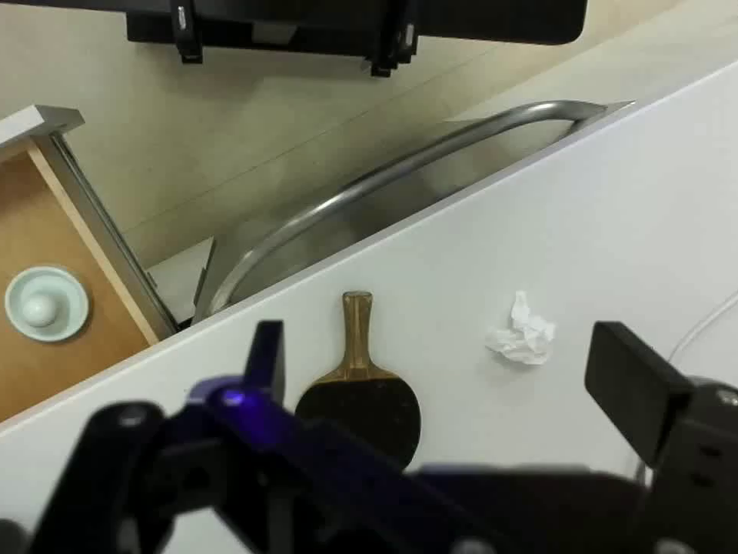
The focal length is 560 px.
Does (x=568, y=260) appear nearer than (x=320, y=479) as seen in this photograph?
No

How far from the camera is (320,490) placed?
8.3cm

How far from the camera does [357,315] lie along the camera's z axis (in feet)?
1.970

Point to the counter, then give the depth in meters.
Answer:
(641,231), 0.657 meters

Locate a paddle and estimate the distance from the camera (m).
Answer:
(364,408), 0.646 m

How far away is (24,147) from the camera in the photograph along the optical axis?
0.614m

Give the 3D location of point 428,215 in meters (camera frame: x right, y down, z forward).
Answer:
(0.063, -0.066, 0.608)

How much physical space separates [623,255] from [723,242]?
0.124 metres

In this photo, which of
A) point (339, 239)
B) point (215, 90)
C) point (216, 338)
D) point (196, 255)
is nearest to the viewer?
point (216, 338)

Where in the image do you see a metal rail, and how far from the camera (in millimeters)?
(370, 181), 740 millimeters

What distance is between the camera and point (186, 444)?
0.109 m

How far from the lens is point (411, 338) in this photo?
63.8cm

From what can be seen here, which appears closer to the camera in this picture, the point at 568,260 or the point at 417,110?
the point at 568,260

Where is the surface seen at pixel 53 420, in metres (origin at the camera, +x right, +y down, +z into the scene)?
(-0.347, 0.158, 0.598)

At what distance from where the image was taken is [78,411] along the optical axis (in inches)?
23.69

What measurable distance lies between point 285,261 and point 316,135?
3.025 feet

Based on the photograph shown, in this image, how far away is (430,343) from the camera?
0.644 metres

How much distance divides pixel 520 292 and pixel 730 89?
0.306 metres

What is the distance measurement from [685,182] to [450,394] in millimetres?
350

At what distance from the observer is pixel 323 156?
5.337ft
